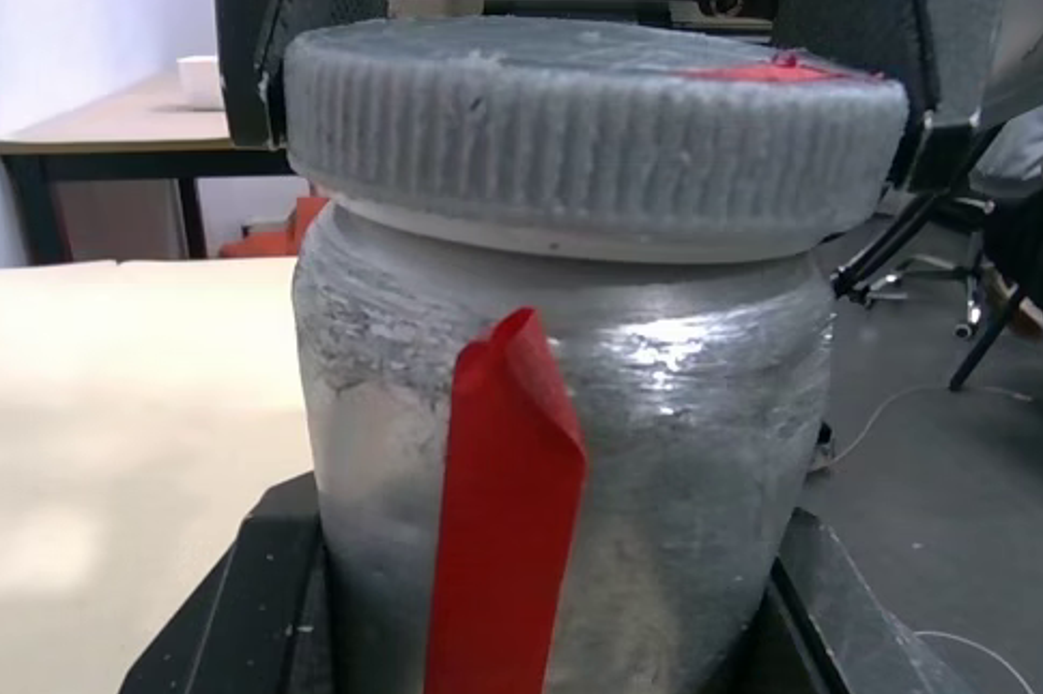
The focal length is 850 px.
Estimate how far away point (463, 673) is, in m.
0.065
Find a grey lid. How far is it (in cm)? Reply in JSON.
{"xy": [798, 160], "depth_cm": 5.6}
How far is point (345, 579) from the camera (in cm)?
7.2
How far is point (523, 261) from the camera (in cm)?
5.8
